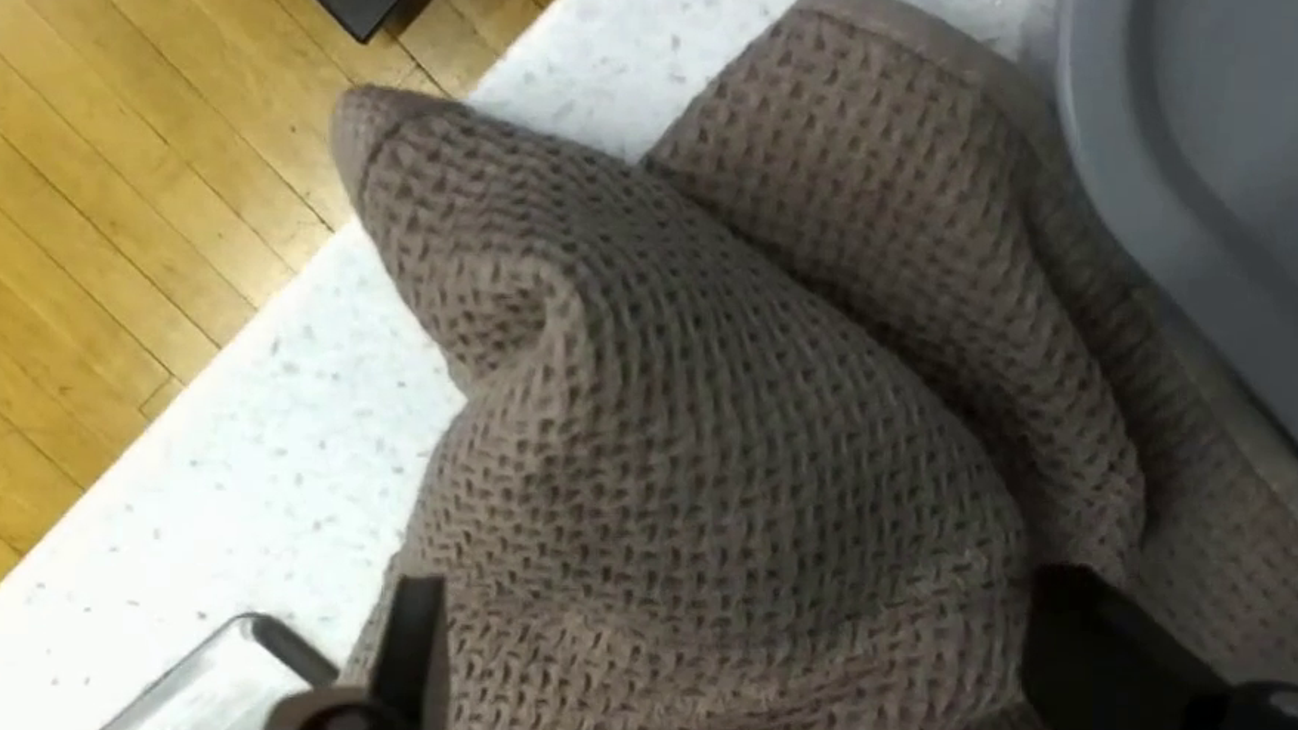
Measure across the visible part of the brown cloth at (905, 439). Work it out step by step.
Actual size ≈ 15.8 cm
Edge pixels: (397, 557), (1212, 369)
Size in pixels = √((1212 - 397)² + (557 - 369)²) = 836 px
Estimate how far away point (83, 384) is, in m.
1.168
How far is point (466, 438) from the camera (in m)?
0.177
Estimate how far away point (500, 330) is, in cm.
17.2
